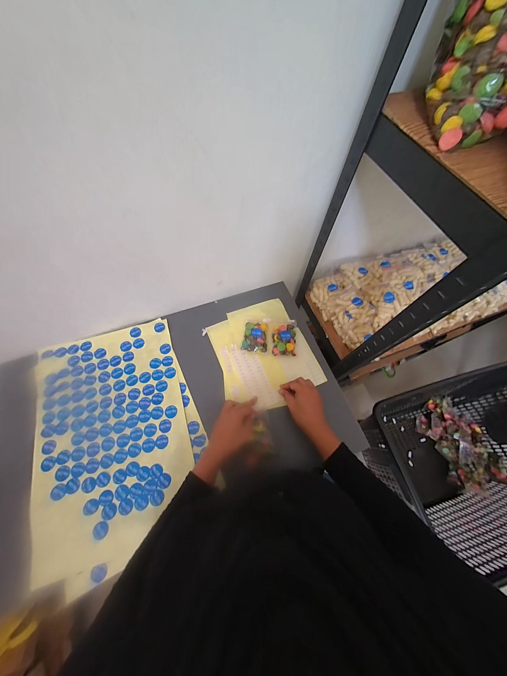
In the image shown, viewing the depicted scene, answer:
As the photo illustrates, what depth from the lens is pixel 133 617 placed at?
32.7cm

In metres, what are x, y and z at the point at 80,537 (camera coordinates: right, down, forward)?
(-0.325, 0.373, 0.426)

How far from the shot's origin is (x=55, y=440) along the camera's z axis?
491 millimetres

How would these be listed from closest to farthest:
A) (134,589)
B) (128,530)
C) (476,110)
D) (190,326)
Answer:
(476,110), (134,589), (128,530), (190,326)

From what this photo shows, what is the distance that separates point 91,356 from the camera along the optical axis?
0.567m

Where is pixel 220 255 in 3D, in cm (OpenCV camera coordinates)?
(-7.3, -18.6, 51.1)

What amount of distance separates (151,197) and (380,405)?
700 mm

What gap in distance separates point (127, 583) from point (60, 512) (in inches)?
8.31

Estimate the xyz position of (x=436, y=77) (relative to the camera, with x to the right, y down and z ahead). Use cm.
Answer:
(21.7, -30.9, 27.0)

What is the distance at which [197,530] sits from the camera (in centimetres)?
39.7

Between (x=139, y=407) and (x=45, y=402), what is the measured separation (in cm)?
21.0

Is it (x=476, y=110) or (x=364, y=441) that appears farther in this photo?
(x=364, y=441)

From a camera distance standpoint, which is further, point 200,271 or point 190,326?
point 190,326

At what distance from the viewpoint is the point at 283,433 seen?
489 mm

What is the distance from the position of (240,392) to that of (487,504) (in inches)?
33.34

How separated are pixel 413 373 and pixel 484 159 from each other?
4.197 feet

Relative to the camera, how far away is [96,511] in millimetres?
443

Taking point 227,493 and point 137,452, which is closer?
point 227,493

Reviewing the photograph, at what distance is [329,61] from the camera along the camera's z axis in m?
0.291

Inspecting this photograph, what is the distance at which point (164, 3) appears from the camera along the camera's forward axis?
0.222 metres

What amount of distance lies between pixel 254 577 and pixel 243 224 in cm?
63.7

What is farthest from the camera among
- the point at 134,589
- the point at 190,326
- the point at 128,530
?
the point at 190,326

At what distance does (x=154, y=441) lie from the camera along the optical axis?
1.637ft
